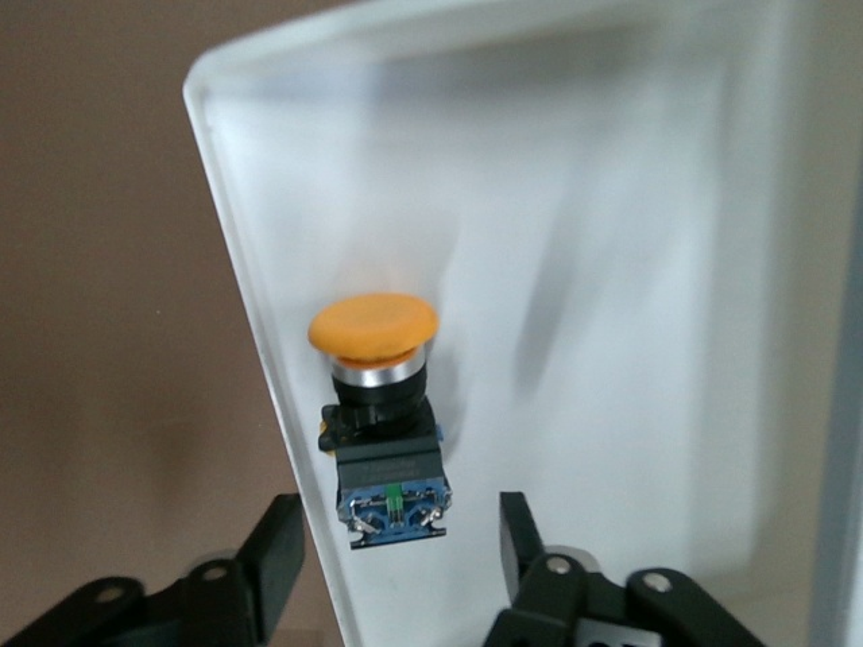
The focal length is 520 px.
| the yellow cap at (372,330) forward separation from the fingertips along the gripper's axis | 6 cm |
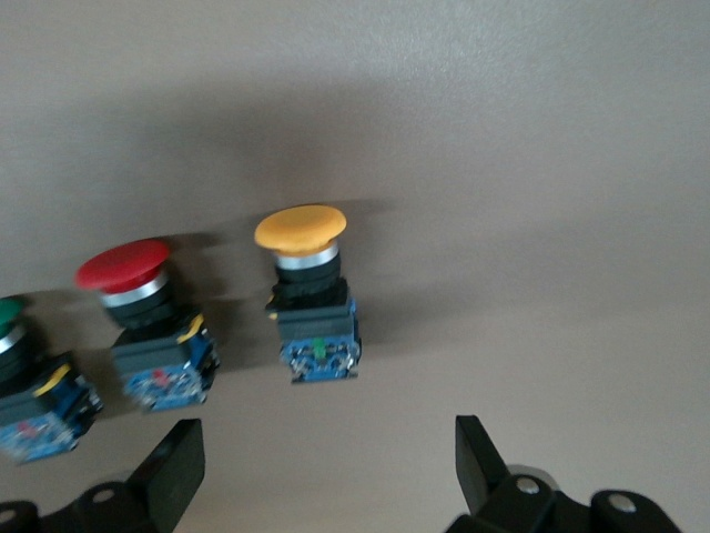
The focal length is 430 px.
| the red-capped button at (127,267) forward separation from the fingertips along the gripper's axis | 3 cm |
